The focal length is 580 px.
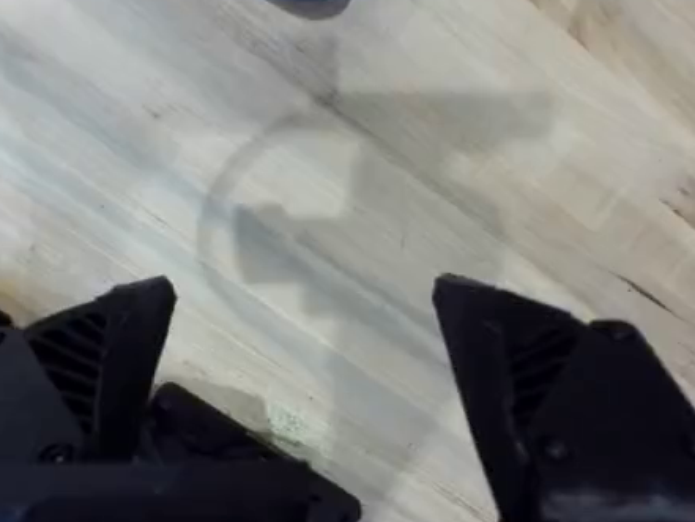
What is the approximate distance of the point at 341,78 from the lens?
15.71 inches

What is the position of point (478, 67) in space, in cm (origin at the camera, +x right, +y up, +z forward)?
(8.9, 13.4, 40.3)

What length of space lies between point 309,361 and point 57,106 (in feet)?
0.87

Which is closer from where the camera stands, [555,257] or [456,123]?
[456,123]

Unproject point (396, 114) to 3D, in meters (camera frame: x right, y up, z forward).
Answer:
(0.034, 0.103, 0.408)

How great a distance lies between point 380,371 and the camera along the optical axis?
46.3 cm

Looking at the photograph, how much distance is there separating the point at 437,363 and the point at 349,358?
0.07 metres

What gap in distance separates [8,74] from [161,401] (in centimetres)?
26.5

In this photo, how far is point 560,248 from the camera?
1.456 ft

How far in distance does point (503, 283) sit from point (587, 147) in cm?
11.3

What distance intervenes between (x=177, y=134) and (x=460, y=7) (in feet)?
0.70

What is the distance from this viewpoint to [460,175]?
0.42 meters

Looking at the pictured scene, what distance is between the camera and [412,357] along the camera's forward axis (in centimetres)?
46.1

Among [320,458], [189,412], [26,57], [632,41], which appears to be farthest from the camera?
[320,458]

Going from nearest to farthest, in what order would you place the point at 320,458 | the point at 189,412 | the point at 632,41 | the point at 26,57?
1. the point at 26,57
2. the point at 632,41
3. the point at 189,412
4. the point at 320,458

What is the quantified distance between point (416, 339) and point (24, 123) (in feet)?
1.09

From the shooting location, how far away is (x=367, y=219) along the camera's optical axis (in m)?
0.43

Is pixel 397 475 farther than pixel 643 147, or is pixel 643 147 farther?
pixel 397 475

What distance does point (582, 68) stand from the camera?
409 mm

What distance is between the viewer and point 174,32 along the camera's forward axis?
0.38m

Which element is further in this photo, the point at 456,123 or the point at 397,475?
the point at 397,475

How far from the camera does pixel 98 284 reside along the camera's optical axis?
16.84 inches

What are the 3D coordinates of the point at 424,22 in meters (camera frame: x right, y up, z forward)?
(0.052, 0.161, 0.393)
